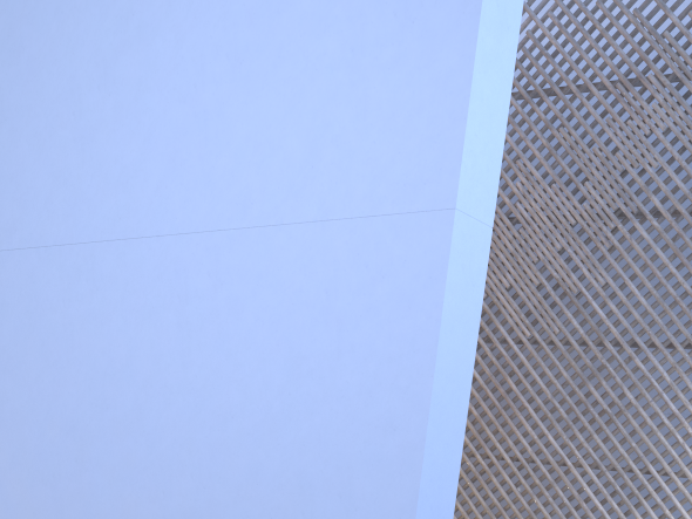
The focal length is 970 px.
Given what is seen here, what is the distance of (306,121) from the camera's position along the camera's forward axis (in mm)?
3172

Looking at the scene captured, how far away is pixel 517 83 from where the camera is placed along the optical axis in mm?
7290

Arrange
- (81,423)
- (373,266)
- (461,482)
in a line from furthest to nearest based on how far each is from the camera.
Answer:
(461,482) → (81,423) → (373,266)

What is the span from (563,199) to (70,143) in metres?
3.83

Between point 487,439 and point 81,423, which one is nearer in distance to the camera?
point 81,423

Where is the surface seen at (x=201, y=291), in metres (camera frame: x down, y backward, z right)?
(0.10, -3.32, -0.47)

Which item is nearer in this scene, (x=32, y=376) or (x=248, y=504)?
(x=248, y=504)

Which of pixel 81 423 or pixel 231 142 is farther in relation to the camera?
pixel 81 423

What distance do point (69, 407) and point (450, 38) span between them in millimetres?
1825

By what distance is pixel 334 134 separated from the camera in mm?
3092

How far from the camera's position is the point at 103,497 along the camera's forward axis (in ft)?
11.3

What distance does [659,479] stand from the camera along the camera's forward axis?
607 centimetres

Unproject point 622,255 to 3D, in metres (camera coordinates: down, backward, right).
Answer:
(0.00, -6.60, 1.73)

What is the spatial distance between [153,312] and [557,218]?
412 cm

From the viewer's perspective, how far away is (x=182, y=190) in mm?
3472

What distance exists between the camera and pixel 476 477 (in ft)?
22.1

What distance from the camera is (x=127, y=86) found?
3.74 metres

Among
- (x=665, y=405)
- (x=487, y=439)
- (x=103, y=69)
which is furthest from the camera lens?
(x=487, y=439)

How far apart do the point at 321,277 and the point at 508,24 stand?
79 centimetres

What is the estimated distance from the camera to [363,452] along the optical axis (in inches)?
109

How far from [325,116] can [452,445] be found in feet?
3.31

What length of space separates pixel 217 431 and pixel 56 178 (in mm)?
1283

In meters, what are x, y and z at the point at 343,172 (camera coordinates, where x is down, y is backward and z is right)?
(-0.22, -3.04, -0.01)
